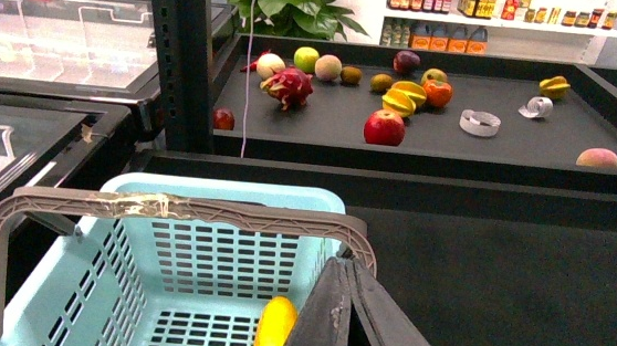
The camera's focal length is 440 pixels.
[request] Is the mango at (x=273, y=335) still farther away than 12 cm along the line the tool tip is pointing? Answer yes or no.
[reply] yes
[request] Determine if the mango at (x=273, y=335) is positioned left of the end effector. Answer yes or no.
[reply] yes
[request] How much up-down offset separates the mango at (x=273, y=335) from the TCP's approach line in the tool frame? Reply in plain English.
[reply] Just 34.3 cm down.
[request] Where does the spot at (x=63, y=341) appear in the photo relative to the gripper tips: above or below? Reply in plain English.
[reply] The spot at (x=63, y=341) appears below the gripper tips in the photo.
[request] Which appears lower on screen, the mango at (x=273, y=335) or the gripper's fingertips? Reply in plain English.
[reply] In the image, the mango at (x=273, y=335) appears lower than the gripper's fingertips.
